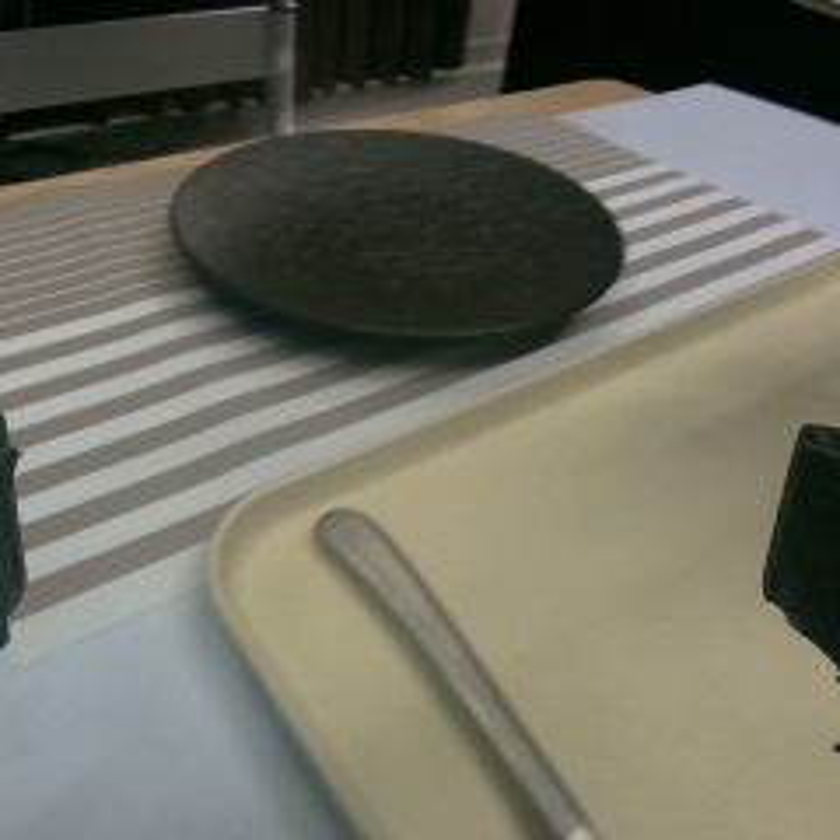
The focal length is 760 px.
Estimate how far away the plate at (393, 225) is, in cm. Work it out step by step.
True span ≈ 20.3 cm
Opposite edges: (173, 234), (617, 234)
Span in the image = 617 − 173 = 444 px
Distance = focal length × true span / span in the image = 760 × 20.3 / 444 = 34.7 cm
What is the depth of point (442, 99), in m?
2.474
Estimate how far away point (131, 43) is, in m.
1.619
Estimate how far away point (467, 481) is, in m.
0.250
